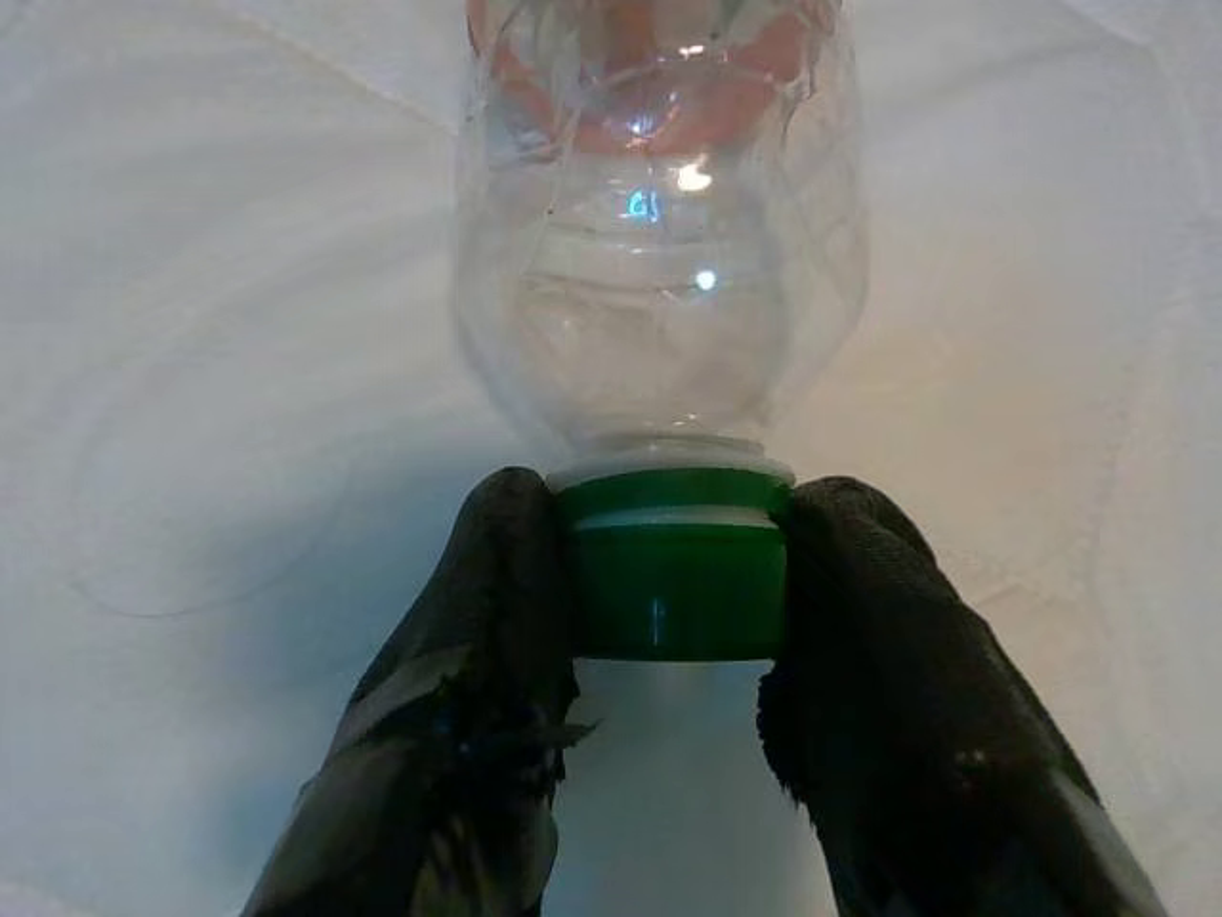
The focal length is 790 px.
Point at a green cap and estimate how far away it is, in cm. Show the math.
Location: (673, 562)
Endpoints: (569, 563), (785, 563)
Size in pixels = 785 - 569 = 216 px
Physical size ≈ 2.3 cm
Depth = focal length × physical size / size in pixels = 790 × 2.3 / 216 = 8.4 cm
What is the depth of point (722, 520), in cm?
8.3
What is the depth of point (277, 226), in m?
0.119
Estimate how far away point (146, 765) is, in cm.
10.2
